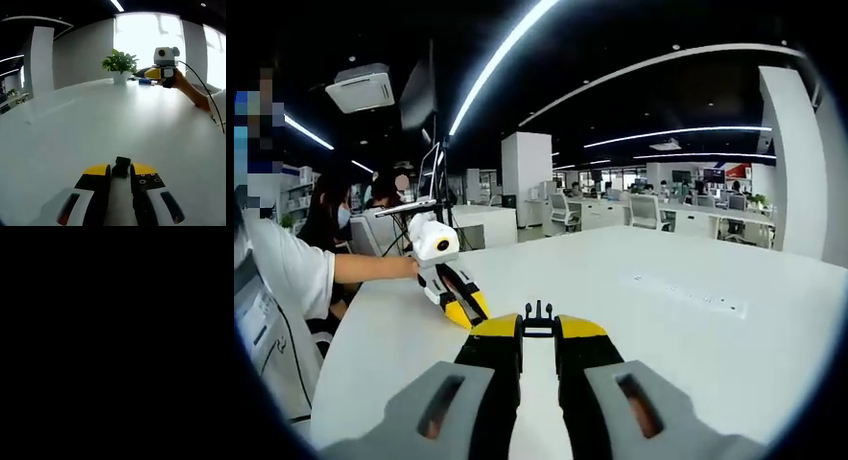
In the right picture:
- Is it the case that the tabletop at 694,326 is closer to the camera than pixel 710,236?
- yes
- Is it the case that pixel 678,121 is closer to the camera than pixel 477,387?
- no
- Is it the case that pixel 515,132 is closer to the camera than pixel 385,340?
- no
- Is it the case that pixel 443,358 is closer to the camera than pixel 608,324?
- yes
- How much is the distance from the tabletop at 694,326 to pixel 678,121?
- They're about 195.3 in apart.
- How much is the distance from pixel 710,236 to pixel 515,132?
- Straight line: 188.9 in.
